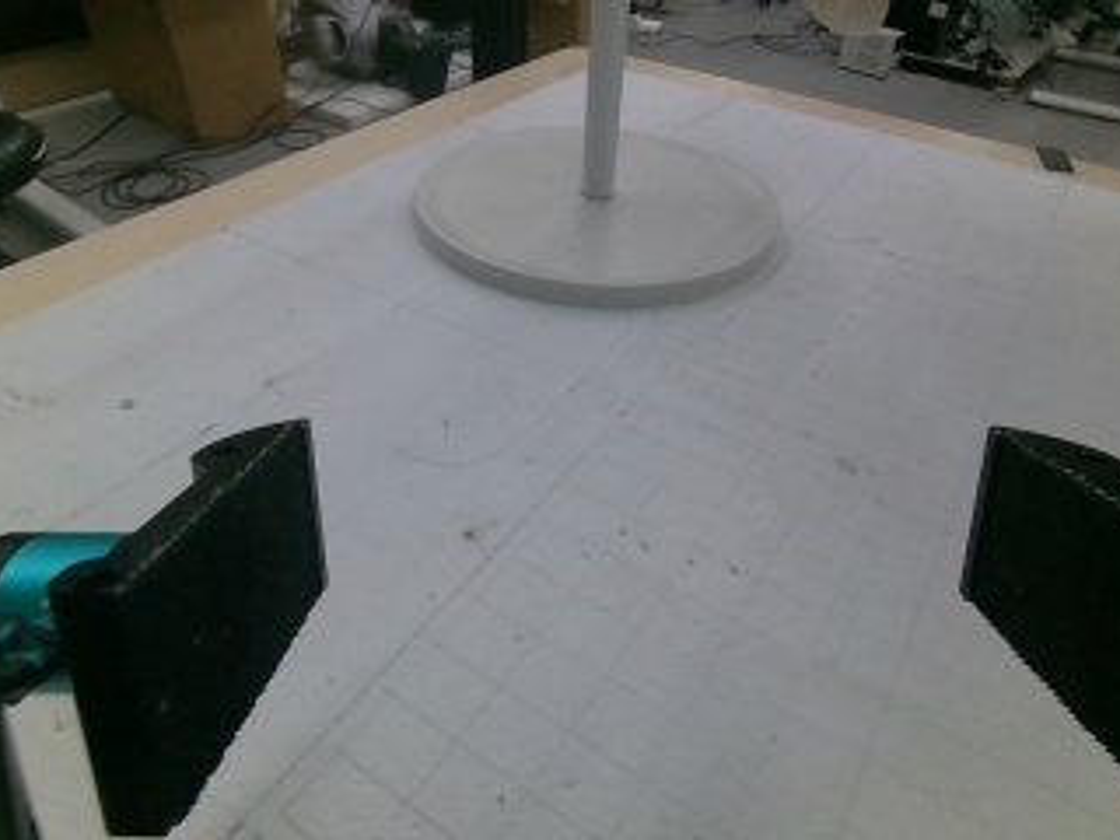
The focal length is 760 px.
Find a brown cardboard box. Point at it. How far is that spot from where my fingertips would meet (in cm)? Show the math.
Where the fingertips would meet: at (632, 470), depth ≈ 11.4 cm
Brown cardboard box: at (187, 50), depth ≈ 189.3 cm
Ahead = object depth − fingertip depth = 189.3 − 11.4 = 177.9 cm
Right of the fingertips ≈ -96.4 cm
Down from the fingertips ≈ -93.6 cm
Straight-line distance = √(ahead² + right² + down²) = √(177.9² + (-96.4)² + (-93.6)²) = 222.9 cm
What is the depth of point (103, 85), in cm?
223.7
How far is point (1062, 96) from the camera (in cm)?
263.3
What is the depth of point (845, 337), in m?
0.36
